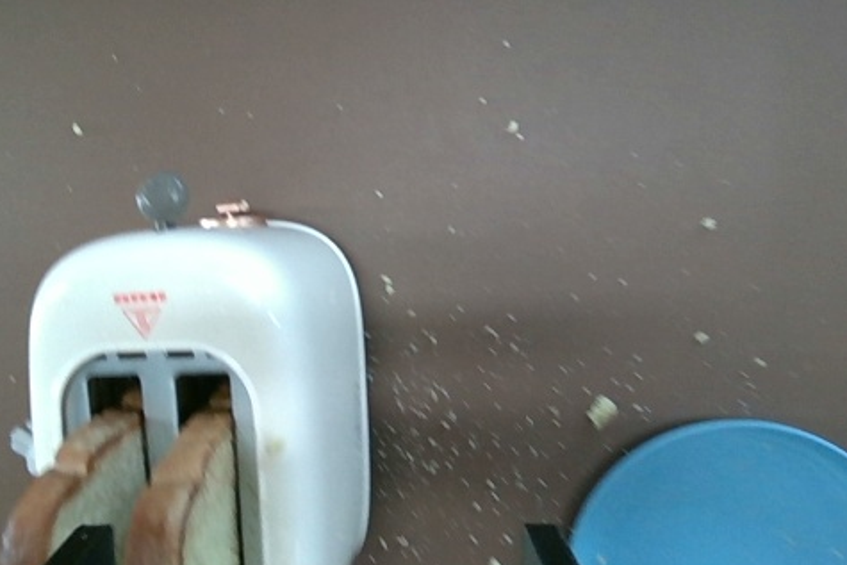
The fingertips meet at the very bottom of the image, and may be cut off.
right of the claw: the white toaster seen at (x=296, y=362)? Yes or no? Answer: no
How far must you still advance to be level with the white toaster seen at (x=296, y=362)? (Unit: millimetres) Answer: 135
